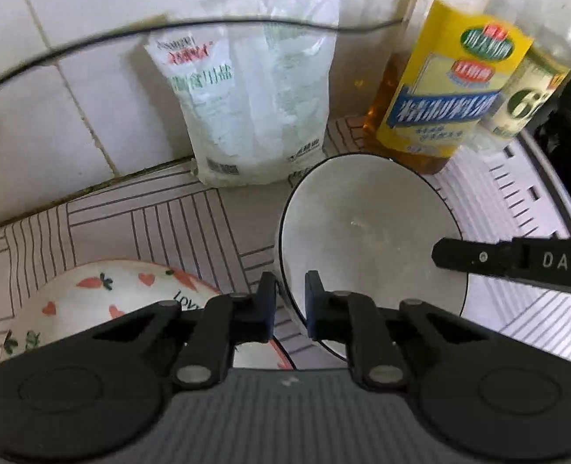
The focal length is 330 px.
deeper object, the spot at pixel [239, 8] vs the spot at pixel [150, 130]: The spot at pixel [150, 130]
the spot at pixel [417, 141] z-depth: 224 mm
the spot at pixel [451, 420] depth value: 46 mm
the spot at pixel [30, 339] depth: 155 mm
3D distance between the spot at pixel [30, 339] and the spot at pixel [239, 8]: 232 mm
the spot at pixel [342, 111] or the spot at pixel [428, 330] in front: The spot at pixel [428, 330]
